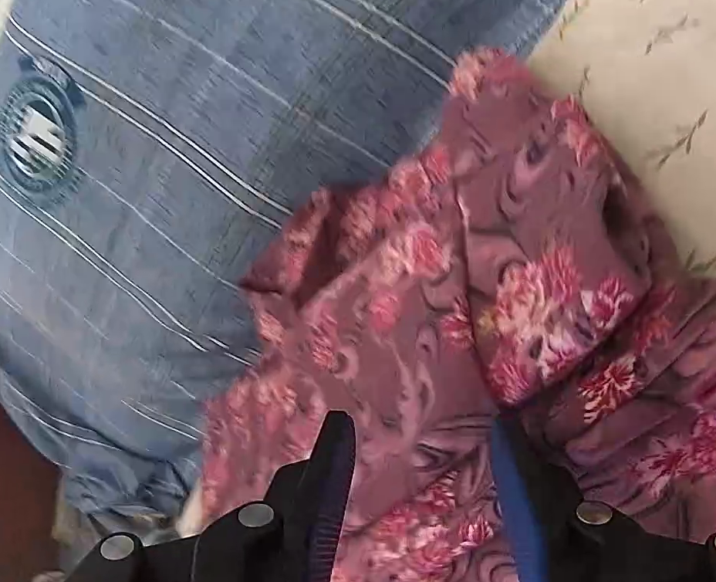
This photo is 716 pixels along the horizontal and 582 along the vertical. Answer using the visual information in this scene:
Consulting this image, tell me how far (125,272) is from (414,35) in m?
0.314

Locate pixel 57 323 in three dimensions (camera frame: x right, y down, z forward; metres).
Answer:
(-0.338, 0.034, 0.454)

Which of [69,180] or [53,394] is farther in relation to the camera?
[53,394]

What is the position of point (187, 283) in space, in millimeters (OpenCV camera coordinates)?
(-146, -6, 389)

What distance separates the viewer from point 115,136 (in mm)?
336

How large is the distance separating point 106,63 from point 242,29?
0.408ft

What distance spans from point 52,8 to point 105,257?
233mm

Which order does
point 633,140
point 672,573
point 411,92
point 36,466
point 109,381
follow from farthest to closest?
point 36,466
point 109,381
point 411,92
point 633,140
point 672,573

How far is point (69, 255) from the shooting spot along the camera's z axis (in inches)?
15.97

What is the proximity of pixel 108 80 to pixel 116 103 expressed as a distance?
0.070 feet

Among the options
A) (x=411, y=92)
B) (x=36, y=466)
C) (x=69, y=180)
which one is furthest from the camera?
(x=36, y=466)

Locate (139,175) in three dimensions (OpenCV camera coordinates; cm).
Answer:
(-17.9, -9.2, 34.9)

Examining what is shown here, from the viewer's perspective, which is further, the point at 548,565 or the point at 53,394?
the point at 53,394

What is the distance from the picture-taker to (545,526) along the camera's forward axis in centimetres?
7.1

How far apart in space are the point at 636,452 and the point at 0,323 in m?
0.665

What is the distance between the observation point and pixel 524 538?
0.075 meters

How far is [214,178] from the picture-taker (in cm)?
33.8

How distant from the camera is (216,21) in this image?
0.277 meters

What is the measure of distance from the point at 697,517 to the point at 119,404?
0.547 metres

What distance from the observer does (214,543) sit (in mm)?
70

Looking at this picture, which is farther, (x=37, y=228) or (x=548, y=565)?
(x=37, y=228)

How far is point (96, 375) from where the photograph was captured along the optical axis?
47.7cm

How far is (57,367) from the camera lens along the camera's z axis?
49.1 centimetres
